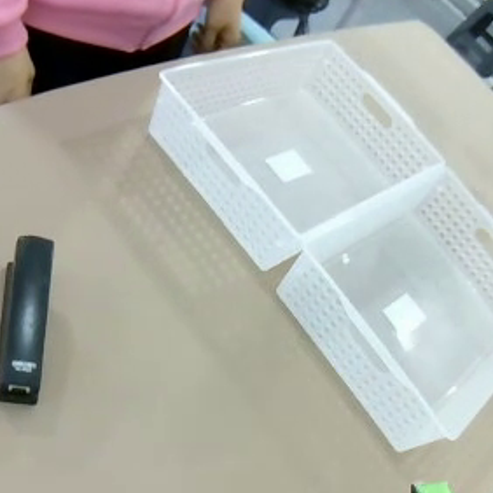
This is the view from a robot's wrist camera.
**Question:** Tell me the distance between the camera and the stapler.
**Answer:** 43.4 cm

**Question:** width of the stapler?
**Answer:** 3.1 cm

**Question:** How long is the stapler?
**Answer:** 12.1 cm

